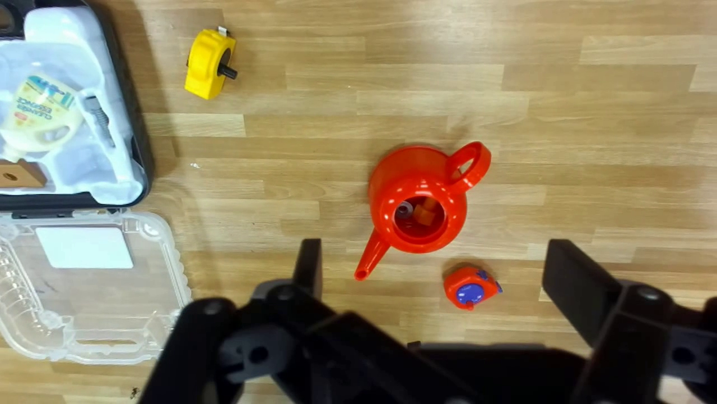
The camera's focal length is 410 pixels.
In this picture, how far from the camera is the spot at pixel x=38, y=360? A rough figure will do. 27 inches
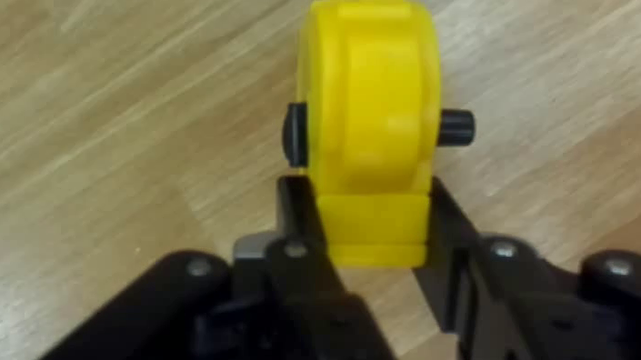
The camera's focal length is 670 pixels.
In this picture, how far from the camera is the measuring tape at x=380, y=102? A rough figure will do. 6 inches
